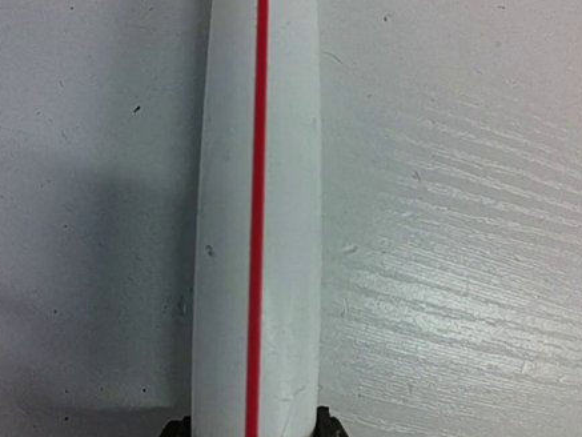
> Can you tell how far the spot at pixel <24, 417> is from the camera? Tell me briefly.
That's 9.5 centimetres.
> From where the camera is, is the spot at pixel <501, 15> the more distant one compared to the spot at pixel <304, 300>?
yes
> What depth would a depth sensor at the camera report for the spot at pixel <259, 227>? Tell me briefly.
Around 9.7 centimetres.
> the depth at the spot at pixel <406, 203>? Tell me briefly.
Looks like 10.7 centimetres.
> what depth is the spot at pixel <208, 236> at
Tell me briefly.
Approximately 9.9 centimetres.
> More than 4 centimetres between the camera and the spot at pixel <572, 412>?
yes
